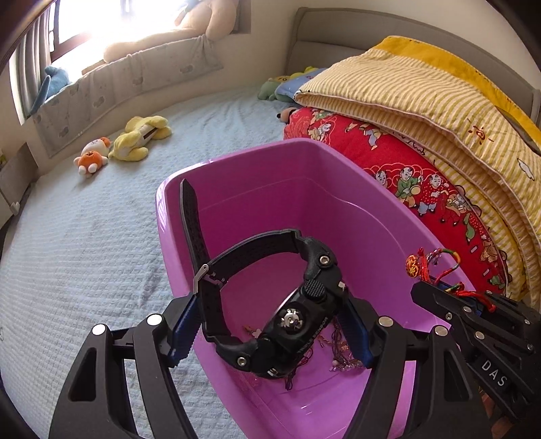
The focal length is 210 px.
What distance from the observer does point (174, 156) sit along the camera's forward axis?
1.974 feet

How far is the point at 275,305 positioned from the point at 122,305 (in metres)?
0.288

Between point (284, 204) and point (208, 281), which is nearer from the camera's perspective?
point (208, 281)

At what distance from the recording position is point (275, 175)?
1.044ft

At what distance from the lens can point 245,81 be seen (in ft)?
3.610

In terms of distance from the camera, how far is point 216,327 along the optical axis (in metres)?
0.086

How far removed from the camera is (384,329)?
0.068 meters

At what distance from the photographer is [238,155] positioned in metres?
0.269

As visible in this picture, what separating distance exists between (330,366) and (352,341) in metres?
0.249

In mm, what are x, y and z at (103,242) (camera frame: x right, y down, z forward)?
(-407, 40, 384)

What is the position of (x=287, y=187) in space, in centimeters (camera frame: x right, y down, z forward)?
(2.8, -6.4, 34.6)

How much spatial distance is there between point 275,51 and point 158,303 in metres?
1.515

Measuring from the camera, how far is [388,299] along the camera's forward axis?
10.37 inches

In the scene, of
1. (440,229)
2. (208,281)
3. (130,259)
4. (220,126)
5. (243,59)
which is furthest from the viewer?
(243,59)

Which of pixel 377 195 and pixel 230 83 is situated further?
pixel 230 83

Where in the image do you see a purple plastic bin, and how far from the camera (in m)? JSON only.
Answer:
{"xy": [162, 216], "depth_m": 0.195}

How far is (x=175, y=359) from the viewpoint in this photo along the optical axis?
0.059m

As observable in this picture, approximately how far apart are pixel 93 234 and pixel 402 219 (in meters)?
0.650

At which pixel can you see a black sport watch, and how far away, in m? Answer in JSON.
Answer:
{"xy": [298, 321], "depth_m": 0.064}
